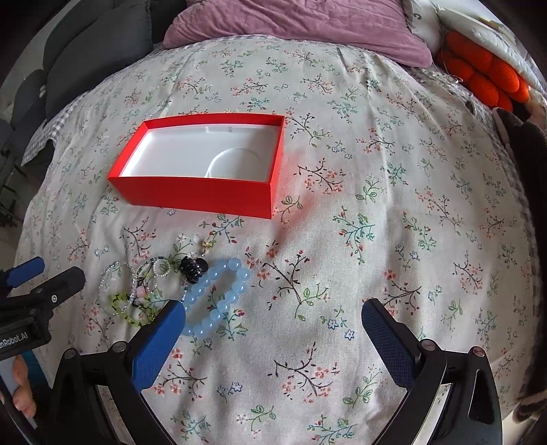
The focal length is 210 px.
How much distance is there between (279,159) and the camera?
0.614 ft

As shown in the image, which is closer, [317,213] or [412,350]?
[412,350]

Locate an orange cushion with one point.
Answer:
(485,79)

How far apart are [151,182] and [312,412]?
0.827ft

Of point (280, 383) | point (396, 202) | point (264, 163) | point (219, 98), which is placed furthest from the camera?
point (219, 98)

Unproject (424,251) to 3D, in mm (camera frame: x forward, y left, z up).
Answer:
(181, -158, -10)

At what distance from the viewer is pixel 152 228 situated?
0.20 metres

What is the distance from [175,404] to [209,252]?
154 millimetres

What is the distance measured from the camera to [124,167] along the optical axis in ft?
0.61

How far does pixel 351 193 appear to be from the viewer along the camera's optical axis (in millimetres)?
210

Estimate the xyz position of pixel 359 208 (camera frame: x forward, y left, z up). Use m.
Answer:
(0.203, -0.087, 0.034)

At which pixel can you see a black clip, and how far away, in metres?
[194,267], 0.175 metres

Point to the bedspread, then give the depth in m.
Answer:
(376,205), 0.206 m

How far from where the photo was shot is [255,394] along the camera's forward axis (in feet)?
0.46

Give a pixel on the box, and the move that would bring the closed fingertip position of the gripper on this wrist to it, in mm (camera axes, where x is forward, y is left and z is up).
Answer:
(204,195), offset (51, 64, 78)

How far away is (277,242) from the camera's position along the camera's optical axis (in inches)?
7.61

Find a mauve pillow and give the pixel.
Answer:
[291,24]

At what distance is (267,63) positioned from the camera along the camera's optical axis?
0.928 ft

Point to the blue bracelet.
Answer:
(218, 294)

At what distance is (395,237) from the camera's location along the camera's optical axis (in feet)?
0.64

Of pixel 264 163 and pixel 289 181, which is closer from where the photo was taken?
pixel 264 163

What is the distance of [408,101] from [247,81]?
286 millimetres

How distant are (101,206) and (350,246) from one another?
30.8 cm
